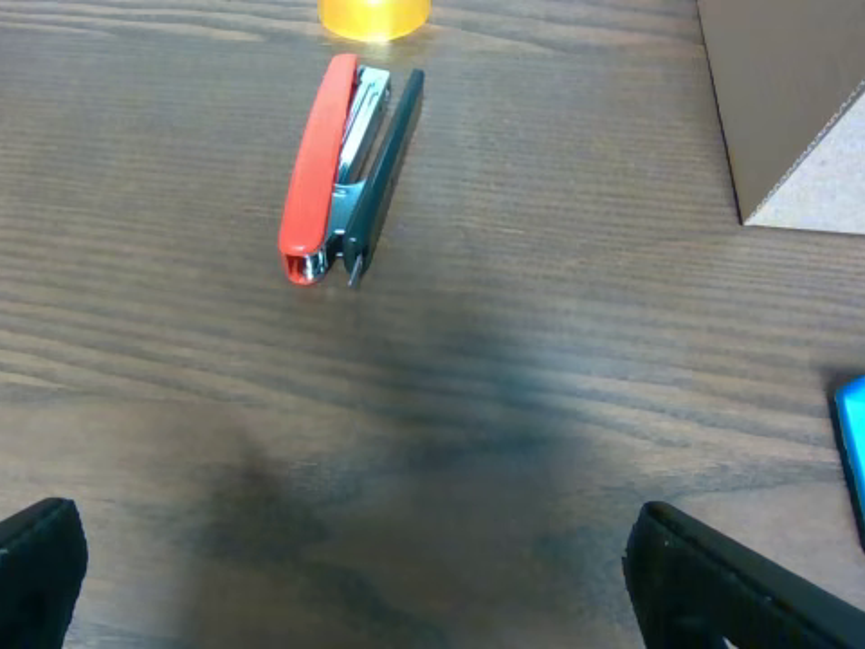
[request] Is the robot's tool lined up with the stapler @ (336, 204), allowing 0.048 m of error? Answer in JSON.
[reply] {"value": true}
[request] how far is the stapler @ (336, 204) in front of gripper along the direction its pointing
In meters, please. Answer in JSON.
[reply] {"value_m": 0.131}
